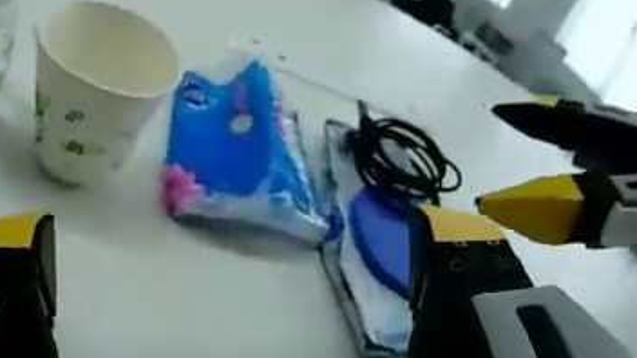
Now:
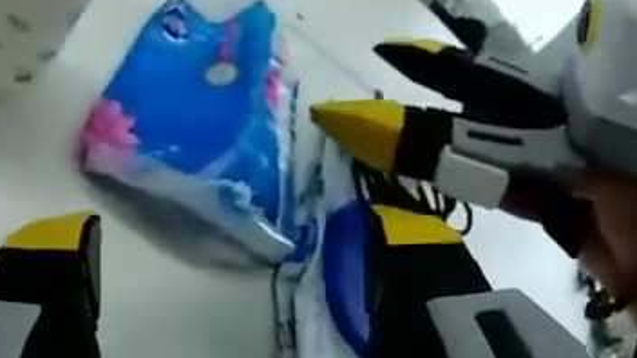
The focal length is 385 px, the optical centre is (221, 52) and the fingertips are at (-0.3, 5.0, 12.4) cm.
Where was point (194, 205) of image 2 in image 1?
[254, 217]
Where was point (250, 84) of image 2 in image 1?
[265, 125]
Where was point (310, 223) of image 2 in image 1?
[335, 210]
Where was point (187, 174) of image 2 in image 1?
[244, 198]
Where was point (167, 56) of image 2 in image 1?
[198, 121]
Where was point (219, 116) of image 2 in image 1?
[251, 154]
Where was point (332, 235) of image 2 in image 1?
[355, 216]
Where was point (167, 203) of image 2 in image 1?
[236, 221]
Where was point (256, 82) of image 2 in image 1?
[269, 122]
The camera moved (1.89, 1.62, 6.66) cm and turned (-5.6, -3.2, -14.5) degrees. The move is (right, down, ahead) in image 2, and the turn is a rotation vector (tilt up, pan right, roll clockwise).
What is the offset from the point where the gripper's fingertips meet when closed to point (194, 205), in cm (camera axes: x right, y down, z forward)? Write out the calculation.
Same point in image 1: (254, 217)
Lens distortion: small
With the camera's turn undone = (254, 217) rotated by (5.6, 3.2, 14.5) degrees = (238, 180)
Parallax in x = 238 − 194 = 44 px
Pixels from centre = 238 − 221 = 17 px
Depth = (focal length × move right − pixels from centre × move ahead) ÷ parallax = (385 × 1.89 − 17 × 6.66) ÷ 44 = (727.65 − 113.22) ÷ 44 = 614.43 ÷ 44 = 14.0 cm
Right of the camera ≈ -1.1 cm
Down from the camera ≈ 5.9 cm
From the fingertips = (right, down, depth) − fingertips = (-1.1, 5.9, 14.0) − (-0.3, 5.0, 12.4) = (-0.8, 0.9, 1.6) cm
Is that point where the fingertips would close? no
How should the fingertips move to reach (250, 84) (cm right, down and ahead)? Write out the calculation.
Same point in image 1: (265, 125)
Lens distortion: small
With the camera's turn undone = (265, 125) rotated by (5.6, 3.2, 14.5) degrees = (271, 99)
Parallax in x = 271 − 250 = 21 px
Pixels from centre = 271 − 221 = 50 px
Depth = (focal length × move right − pixels from centre × move ahead) ÷ parallax = (385 × 1.89 − 50 × 6.66) ÷ 21 = (727.65 − 333) ÷ 21 = 394.65 ÷ 21 = 18.8 cm
Right of the camera = (x − centre x) × depth ÷ focal length = (250 − 221) × 18.8 ÷ 385 = 1.4 cm
Down from the camera = (y − centre y) × depth ÷ focal length = (84 − 52) × 18.8 ÷ 385 = 1.6 cm
From the fingertips = (right, down, depth) − fingertips = (1.4, 1.6, 18.8) − (-0.3, 5.0, 12.4) = (1.7, -3.4, 6.4) cm
Is that point where the fingertips would close? no
